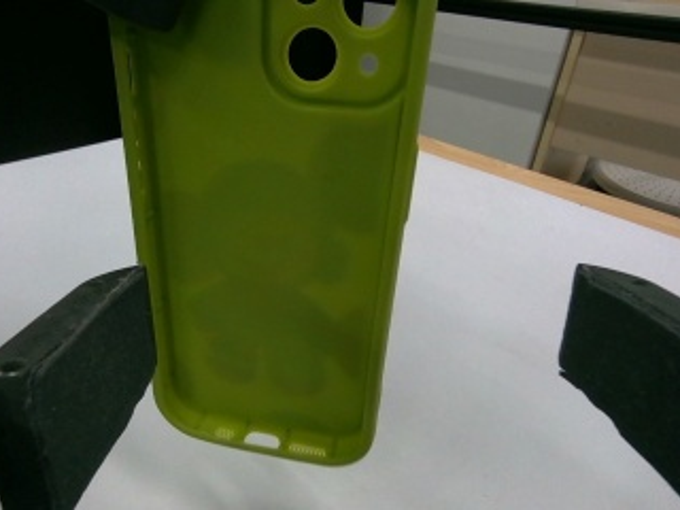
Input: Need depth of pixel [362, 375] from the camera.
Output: 14.3 centimetres
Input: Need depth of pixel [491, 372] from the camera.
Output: 24.5 centimetres
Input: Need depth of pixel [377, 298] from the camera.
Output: 13.1 centimetres
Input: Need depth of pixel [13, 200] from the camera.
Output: 36.3 centimetres
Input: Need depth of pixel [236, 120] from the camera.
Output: 11.8 centimetres
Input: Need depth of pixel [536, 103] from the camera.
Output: 140.2 centimetres
